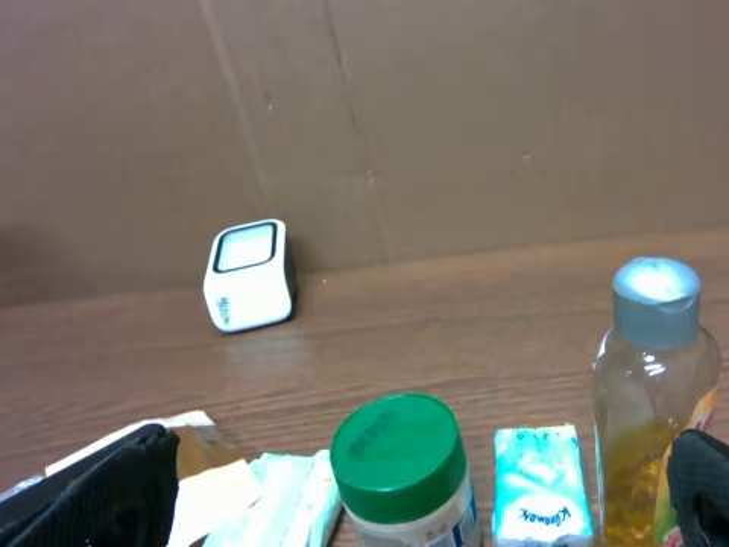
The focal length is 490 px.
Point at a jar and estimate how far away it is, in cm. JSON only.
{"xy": [398, 461], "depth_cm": 22.8}
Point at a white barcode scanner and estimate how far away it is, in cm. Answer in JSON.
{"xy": [249, 274], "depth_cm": 53.2}
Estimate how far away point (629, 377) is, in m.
0.188
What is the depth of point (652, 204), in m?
0.580
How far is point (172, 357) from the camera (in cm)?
52.9
